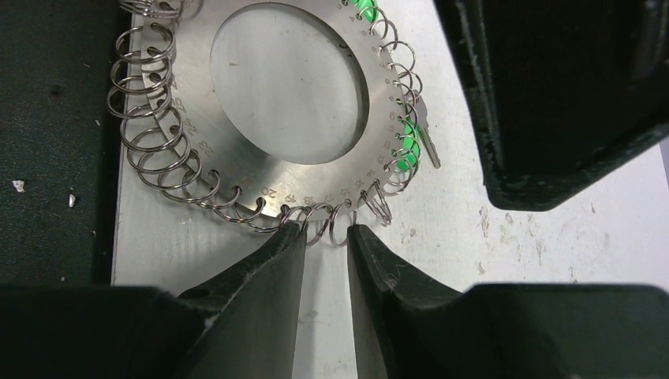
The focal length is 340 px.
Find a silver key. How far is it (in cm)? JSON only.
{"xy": [421, 110], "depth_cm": 22.8}
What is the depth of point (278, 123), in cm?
16.9
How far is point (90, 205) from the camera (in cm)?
12.1
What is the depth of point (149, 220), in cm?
13.1
